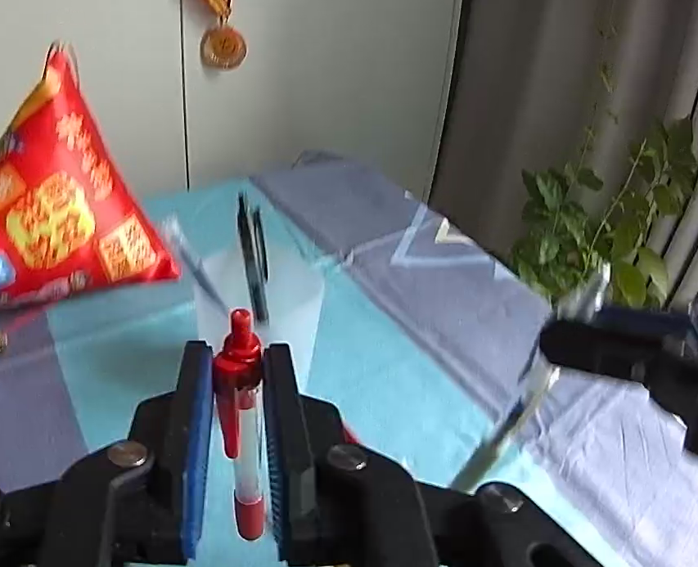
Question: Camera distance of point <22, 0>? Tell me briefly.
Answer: The camera is separated from point <22, 0> by 44.5 cm.

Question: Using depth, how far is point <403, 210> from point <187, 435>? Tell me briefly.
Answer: The distance separating point <403, 210> and point <187, 435> is roughly 48.3 cm.

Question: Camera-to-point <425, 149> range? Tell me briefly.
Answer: Measured from the camera, point <425, 149> is 101.6 cm away.

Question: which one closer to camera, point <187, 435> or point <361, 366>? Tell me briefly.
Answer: Comparing point <187, 435> and point <361, 366>, the smaller distance from the camera belongs to point <187, 435>.

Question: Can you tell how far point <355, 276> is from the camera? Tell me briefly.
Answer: From the viewpoint of this photo, point <355, 276> is 44.9 cm away.

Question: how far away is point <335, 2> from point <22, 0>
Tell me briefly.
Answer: The distance from point <22, 0> to point <335, 2> is 46.9 cm.

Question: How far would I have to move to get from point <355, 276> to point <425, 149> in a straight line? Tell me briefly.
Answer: The vector from point <355, 276> to point <425, 149> has a length of 64.7 cm.

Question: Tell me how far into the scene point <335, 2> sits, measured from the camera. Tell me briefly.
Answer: Point <335, 2> sits 70.2 cm from the camera.

